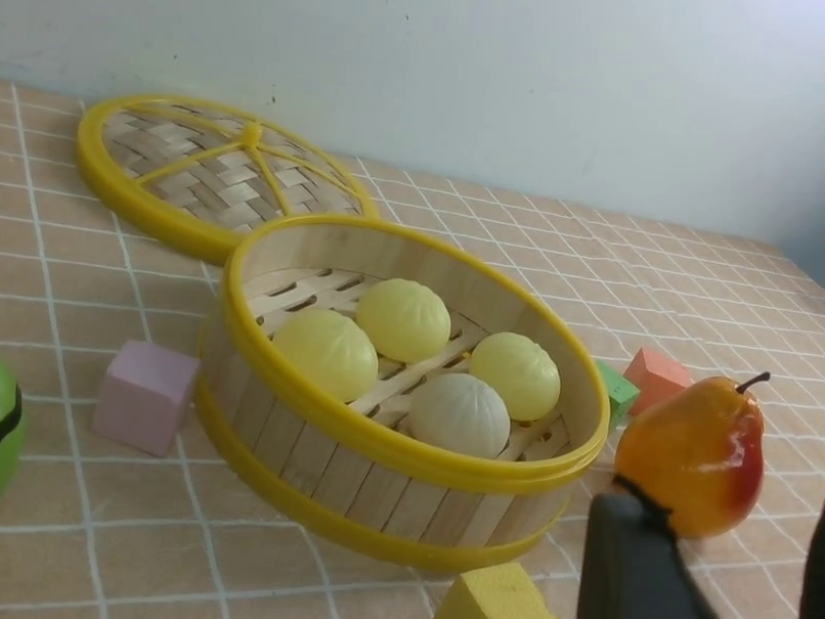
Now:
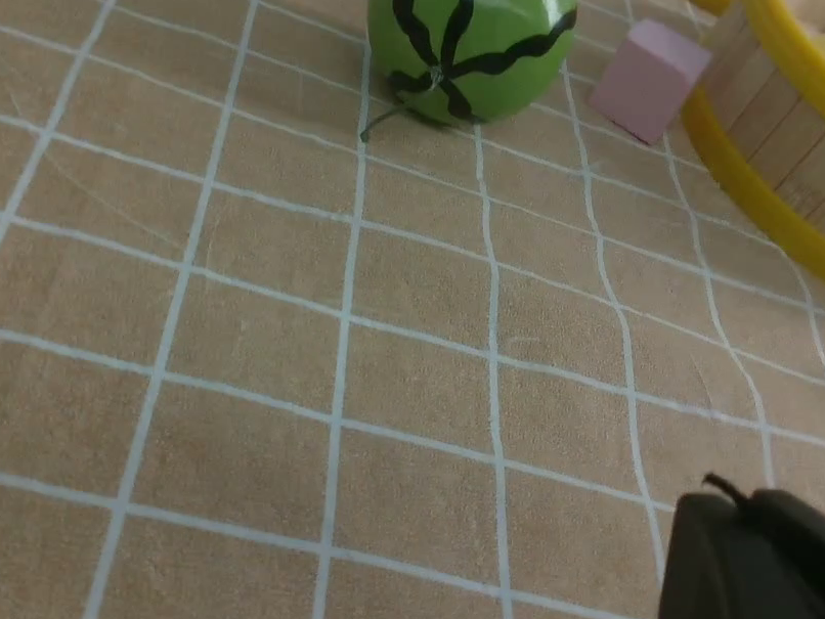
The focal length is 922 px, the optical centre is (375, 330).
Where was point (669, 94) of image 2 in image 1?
[162, 415]
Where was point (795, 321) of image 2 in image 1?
[314, 612]
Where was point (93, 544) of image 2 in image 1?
out of view
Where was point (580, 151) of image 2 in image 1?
[84, 497]
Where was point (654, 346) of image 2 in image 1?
out of view
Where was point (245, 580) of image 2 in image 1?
out of view
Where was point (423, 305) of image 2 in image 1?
out of view
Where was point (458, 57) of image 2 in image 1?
out of view
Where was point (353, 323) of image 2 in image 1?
out of view
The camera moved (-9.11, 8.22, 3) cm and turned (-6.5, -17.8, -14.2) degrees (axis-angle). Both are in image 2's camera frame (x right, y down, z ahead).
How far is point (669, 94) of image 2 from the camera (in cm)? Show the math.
Same point in image 1: (162, 415)
Lens distortion: small
Corrected for the turn = (162, 415) rotated by (6.5, 17.8, 14.2) degrees = (449, 291)
Disparity in x = 449 - 669 = -220 px
Pixels from centre = 449 - 375 = 74 px
Depth = (focal length * move right - pixels from centre * move ahead) / disparity = (922 * (-9.11) - 74 * 3) / (-220) = (-8399.42 - 222) / (-220) = -8621.42 / (-220) = 39.2 cm
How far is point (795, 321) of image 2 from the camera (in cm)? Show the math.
Same point in image 1: (314, 612)
Lens distortion: small
Corrected for the turn = (314, 612) rotated by (6.5, 17.8, 14.2) degrees = (545, 517)
Disparity in x = 545 - 795 = -250 px
Pixels from centre = 545 - 375 = 170 px
Depth = (focal length * move right - pixels from centre * move ahead) / disparity = (922 * (-9.11) - 170 * 3) / (-250) = (-8399.42 - 510) / (-250) = -8909.42 / (-250) = 35.6 cm
